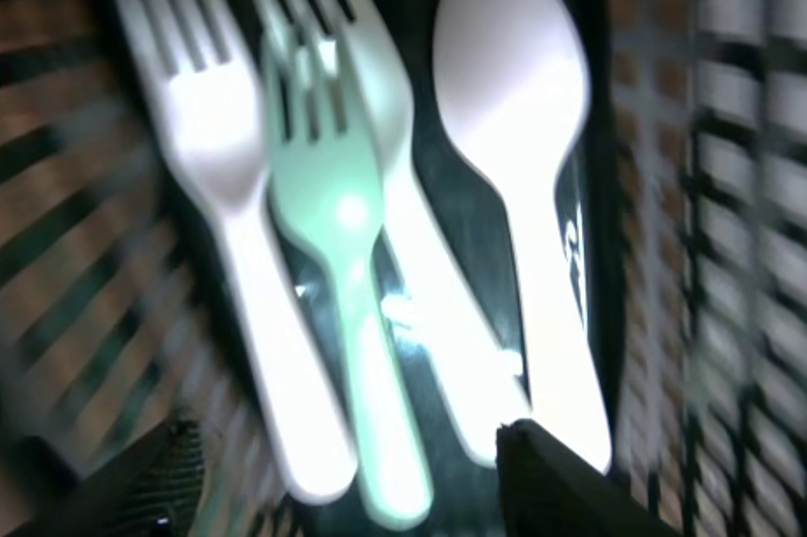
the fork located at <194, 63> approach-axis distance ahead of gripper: 7 cm
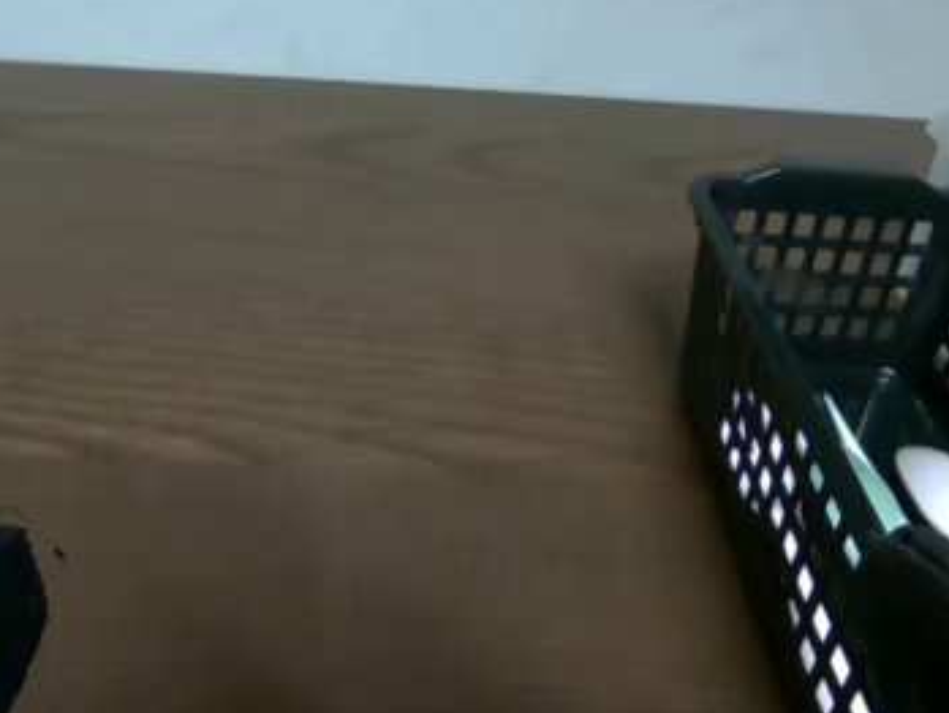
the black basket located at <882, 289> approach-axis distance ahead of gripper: 25 cm
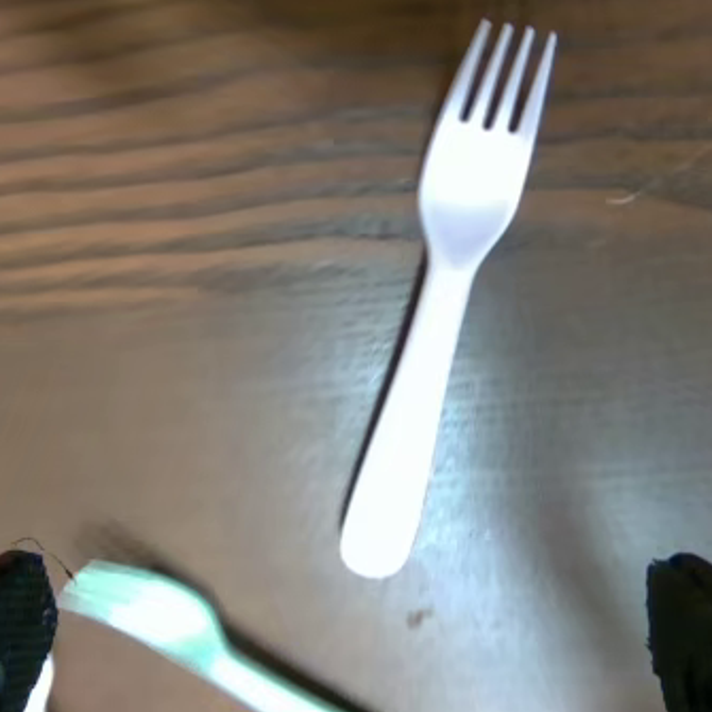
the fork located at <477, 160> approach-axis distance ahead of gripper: 11 cm
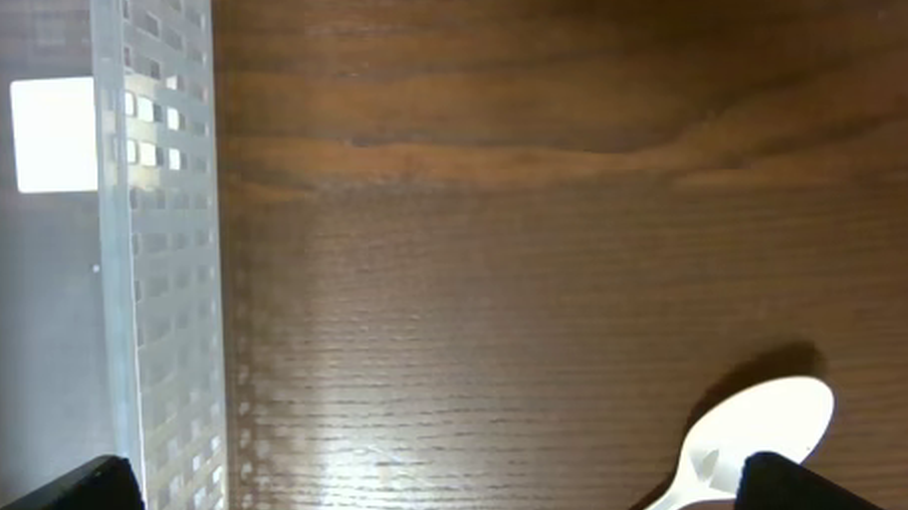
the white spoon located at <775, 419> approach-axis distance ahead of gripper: 13 cm
